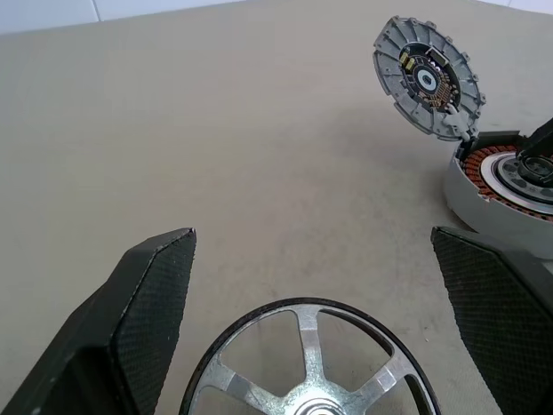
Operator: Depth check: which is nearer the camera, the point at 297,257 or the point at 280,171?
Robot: The point at 297,257.
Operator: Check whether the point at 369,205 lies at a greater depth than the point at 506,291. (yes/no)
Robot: Yes.
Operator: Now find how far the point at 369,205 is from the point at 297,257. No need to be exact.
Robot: 0.07 meters.
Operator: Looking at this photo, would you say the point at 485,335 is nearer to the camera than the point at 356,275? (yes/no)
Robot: Yes.
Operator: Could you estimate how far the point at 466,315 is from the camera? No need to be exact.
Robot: 0.09 meters.
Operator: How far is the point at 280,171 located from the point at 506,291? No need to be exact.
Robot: 0.19 meters.
